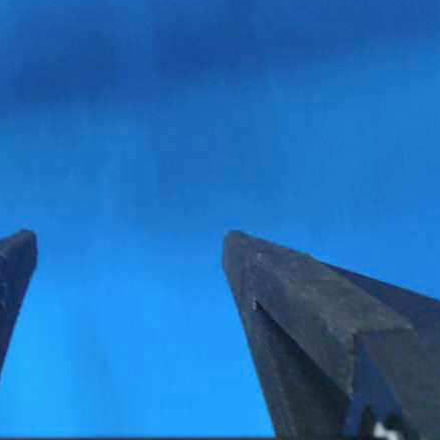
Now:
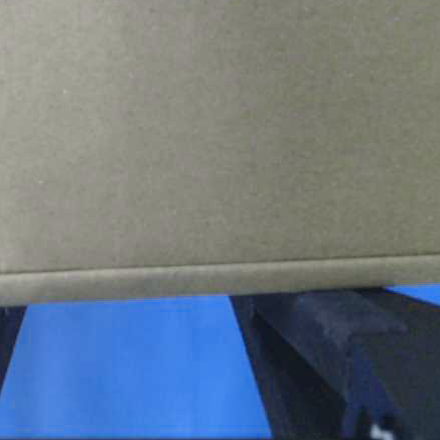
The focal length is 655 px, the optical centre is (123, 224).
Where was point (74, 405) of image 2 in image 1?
[69, 330]
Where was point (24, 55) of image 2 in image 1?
out of view
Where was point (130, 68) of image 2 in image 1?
out of view
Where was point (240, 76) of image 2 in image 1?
out of view
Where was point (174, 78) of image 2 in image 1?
out of view
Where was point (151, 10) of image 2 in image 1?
out of view
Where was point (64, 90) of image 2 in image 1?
out of view
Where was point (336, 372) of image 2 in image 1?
on the gripper
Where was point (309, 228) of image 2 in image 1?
out of view
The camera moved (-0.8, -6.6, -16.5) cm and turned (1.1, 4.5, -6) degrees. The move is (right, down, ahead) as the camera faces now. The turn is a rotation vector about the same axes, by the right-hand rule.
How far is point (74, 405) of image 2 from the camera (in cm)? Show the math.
Same point in image 1: (69, 330)
Lens distortion: small
Without the rotation = (69, 330) rotated by (-1.1, -4.5, 6) degrees = (5, 335)
Shift in y = 335 - 405 = -70 px
Pixels from centre = 335 - 224 = 111 px
Depth = (focal length · move down - pixels from centre · move ahead) / shift = (655 · (-6.6) - 111 · (-16.5)) / (-70) = (-4323 - (-1831.5)) / (-70) = -2491.5 / (-70) = 35.6 cm
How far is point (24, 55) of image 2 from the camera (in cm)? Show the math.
Same point in image 1: out of view, so can't triangulate
Depth ≈ 8.3 cm
